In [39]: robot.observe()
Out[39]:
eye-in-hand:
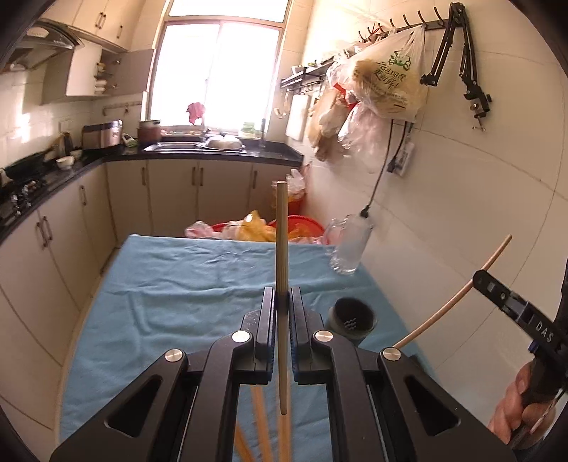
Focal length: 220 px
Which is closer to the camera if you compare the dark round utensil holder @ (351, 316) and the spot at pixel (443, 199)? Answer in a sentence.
Looking at the dark round utensil holder @ (351, 316) and the spot at pixel (443, 199), the camera sits closer to the dark round utensil holder @ (351, 316).
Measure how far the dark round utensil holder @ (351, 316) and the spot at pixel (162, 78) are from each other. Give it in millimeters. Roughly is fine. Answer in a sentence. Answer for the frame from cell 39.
The dark round utensil holder @ (351, 316) and the spot at pixel (162, 78) sit about 2212 mm from each other.
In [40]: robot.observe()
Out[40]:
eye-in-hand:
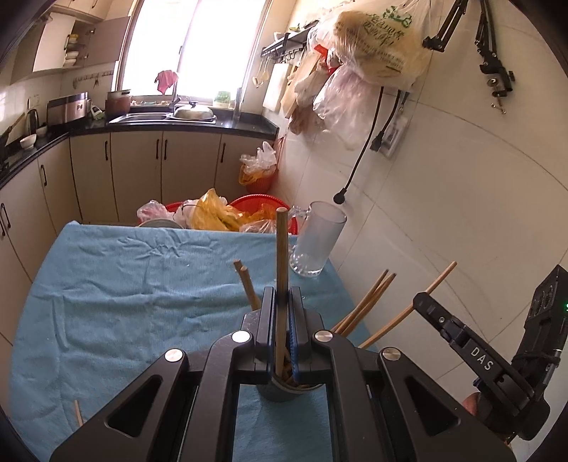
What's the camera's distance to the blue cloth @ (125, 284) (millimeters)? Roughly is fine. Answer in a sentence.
The blue cloth @ (125, 284) appears at a camera distance of 316 mm.
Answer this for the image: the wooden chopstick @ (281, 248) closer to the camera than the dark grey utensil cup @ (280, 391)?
yes
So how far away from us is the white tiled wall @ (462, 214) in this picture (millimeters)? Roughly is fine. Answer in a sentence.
The scene depth at the white tiled wall @ (462, 214) is 310 mm.
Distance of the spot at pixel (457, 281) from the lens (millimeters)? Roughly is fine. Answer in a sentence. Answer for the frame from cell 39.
Measured from the camera, the spot at pixel (457, 281) is 406 mm away.
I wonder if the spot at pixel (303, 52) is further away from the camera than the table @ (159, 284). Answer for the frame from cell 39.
yes
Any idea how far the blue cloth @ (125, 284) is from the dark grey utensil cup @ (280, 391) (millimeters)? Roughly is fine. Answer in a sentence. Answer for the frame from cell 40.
Taking depth into account, the blue cloth @ (125, 284) and the dark grey utensil cup @ (280, 391) are 320 mm apart.
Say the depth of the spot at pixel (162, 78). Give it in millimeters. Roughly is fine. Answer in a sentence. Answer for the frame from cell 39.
The spot at pixel (162, 78) appears at a camera distance of 1357 mm.
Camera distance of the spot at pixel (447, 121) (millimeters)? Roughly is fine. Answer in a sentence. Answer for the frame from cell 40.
The estimated depth of the spot at pixel (447, 121) from the camera is 312 mm.
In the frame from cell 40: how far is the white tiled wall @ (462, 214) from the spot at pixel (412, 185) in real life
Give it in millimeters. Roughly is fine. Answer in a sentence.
Measured in 3D, the distance from the spot at pixel (412, 185) to the white tiled wall @ (462, 214) is 143 mm.
